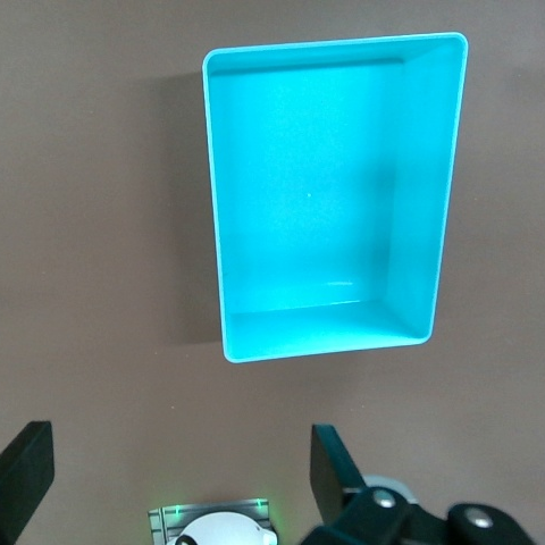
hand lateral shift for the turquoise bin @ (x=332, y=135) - right by 15.1 centimeters
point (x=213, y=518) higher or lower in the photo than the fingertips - lower
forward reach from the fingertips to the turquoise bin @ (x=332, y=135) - 37.1 centimeters
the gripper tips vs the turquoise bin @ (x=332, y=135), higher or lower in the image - lower
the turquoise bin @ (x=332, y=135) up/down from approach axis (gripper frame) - up by 18.0 centimeters
